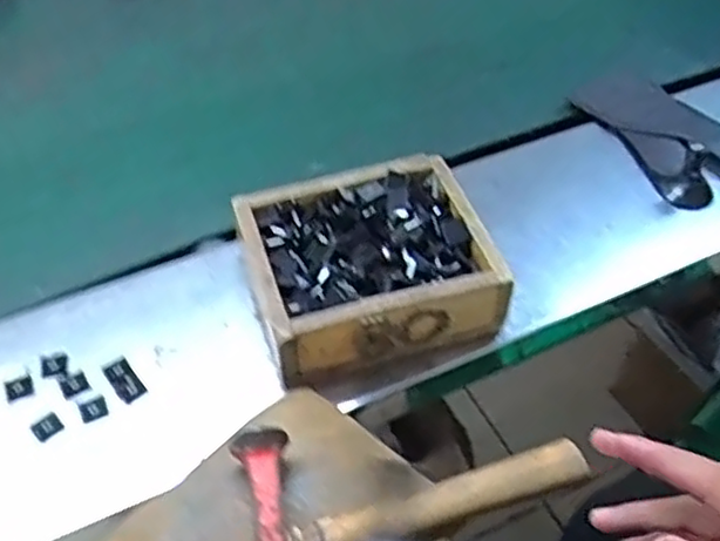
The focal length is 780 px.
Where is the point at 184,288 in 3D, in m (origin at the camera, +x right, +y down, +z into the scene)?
(-0.142, 0.014, 0.635)

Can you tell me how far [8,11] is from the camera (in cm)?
98.5

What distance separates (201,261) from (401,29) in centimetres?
44.2

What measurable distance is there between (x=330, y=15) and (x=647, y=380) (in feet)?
2.82

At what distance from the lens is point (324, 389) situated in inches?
23.16

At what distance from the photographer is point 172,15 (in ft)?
3.38

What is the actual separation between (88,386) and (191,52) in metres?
0.57

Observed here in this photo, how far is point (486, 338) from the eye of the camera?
23.96 inches

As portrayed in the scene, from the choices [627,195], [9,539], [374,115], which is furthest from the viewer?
[374,115]

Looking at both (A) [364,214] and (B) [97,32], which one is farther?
(B) [97,32]

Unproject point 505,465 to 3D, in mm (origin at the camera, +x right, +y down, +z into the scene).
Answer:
(91, 121, 487)

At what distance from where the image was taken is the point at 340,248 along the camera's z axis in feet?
2.02

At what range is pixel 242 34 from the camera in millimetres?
1013

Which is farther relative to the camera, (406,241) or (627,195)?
(627,195)

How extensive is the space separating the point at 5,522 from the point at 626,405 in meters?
1.24

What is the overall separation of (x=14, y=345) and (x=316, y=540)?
30.4cm

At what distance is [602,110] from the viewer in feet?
2.66

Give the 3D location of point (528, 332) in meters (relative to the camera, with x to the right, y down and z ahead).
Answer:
(0.135, 0.050, 0.628)

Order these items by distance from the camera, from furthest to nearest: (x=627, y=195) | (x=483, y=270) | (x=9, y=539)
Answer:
(x=627, y=195) > (x=483, y=270) > (x=9, y=539)

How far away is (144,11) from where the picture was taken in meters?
1.03

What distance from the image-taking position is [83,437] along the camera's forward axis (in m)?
0.55

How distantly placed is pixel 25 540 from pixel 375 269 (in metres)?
0.30

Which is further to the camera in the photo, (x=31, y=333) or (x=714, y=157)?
(x=714, y=157)
